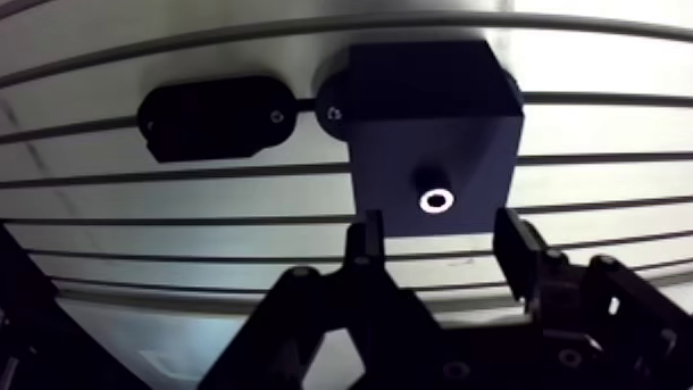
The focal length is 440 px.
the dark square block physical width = 7.5 cm
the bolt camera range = 19.5 cm
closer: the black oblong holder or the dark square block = the dark square block
